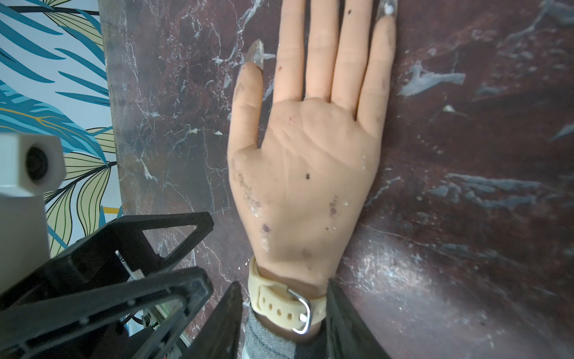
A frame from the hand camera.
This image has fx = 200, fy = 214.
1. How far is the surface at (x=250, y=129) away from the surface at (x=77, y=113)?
64.3 cm.
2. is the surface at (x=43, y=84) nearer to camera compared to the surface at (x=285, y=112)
No.
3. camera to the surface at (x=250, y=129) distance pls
12.1 cm.
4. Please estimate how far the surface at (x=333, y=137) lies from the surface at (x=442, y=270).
8.5 cm.
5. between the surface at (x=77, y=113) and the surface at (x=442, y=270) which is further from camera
The surface at (x=77, y=113).
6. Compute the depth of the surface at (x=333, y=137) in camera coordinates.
10.6 cm.
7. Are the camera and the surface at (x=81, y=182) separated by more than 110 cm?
No.
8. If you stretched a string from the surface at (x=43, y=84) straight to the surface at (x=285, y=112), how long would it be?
67.3 cm.
